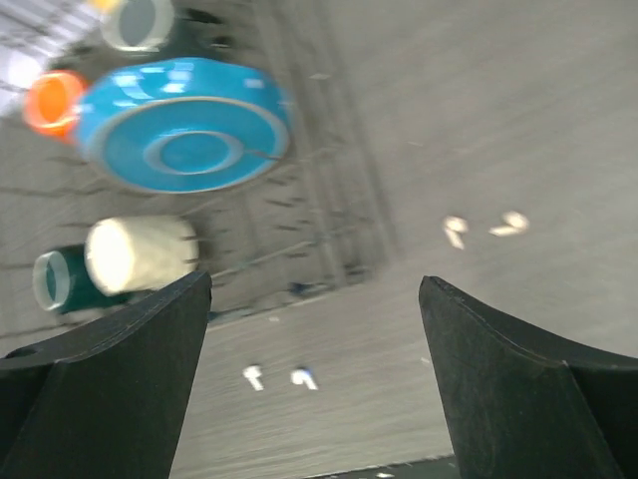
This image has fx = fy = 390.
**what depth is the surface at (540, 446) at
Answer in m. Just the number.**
0.07

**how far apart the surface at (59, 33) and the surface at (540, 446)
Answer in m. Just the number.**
0.79

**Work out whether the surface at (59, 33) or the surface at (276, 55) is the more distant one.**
surface at (59, 33)

